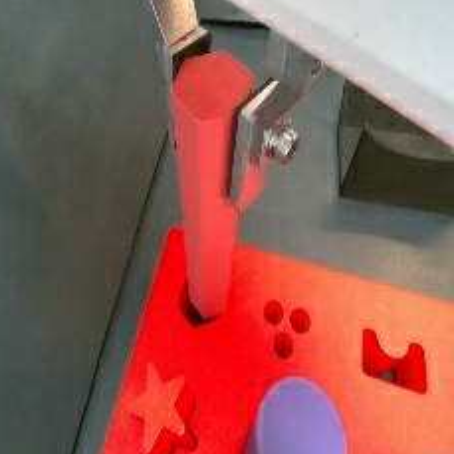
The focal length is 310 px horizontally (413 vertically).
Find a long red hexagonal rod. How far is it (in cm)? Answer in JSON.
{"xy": [209, 90], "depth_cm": 11.8}
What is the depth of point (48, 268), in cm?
26.1
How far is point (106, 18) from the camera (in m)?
0.351
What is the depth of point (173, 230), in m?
0.277
